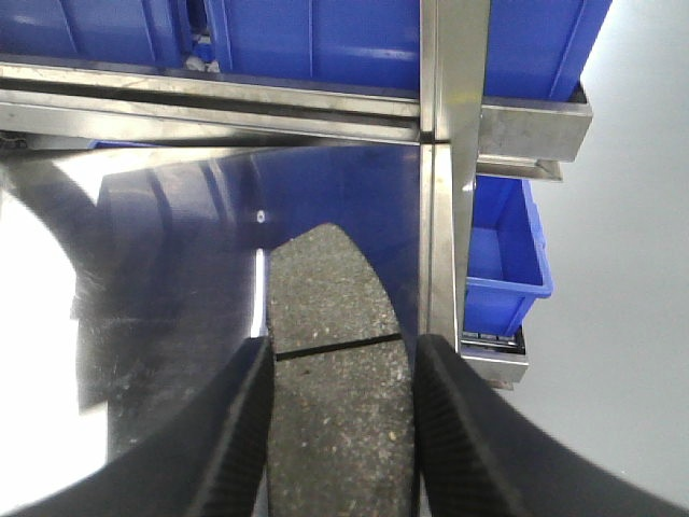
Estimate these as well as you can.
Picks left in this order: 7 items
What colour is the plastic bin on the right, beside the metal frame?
Blue
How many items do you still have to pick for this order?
7 items
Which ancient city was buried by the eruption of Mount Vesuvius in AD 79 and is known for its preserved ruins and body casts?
Pompeii
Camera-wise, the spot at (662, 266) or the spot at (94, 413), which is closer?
spot at (94, 413)
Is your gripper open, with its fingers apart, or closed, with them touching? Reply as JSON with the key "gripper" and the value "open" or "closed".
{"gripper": "open"}
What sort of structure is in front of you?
It is a metal frame or rack with plastic bins in it.
